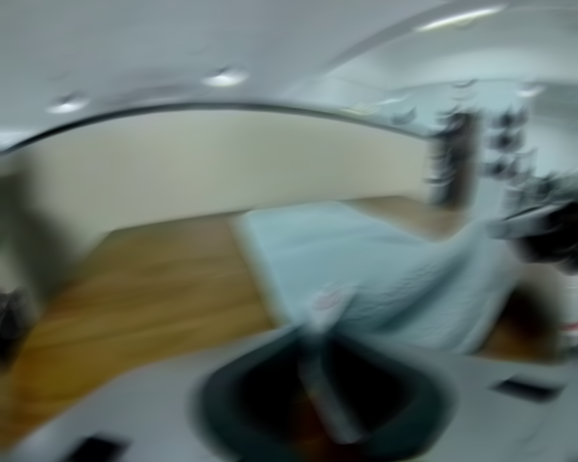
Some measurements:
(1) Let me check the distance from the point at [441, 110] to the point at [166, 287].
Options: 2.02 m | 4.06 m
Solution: 4.06 m
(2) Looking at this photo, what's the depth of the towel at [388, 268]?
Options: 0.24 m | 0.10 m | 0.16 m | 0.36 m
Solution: 0.24 m
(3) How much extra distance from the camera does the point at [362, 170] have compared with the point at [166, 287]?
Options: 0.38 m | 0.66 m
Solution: 0.38 m
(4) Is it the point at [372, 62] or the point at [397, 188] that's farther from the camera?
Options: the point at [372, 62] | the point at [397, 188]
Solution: the point at [372, 62]
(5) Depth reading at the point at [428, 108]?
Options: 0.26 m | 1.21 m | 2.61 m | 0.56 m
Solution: 2.61 m
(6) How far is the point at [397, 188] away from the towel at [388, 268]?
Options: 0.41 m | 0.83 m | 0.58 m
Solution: 0.58 m
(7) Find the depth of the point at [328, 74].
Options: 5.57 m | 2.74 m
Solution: 2.74 m
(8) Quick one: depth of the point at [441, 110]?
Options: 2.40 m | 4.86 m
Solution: 2.40 m
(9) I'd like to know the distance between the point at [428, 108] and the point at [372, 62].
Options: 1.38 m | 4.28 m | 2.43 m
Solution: 1.38 m
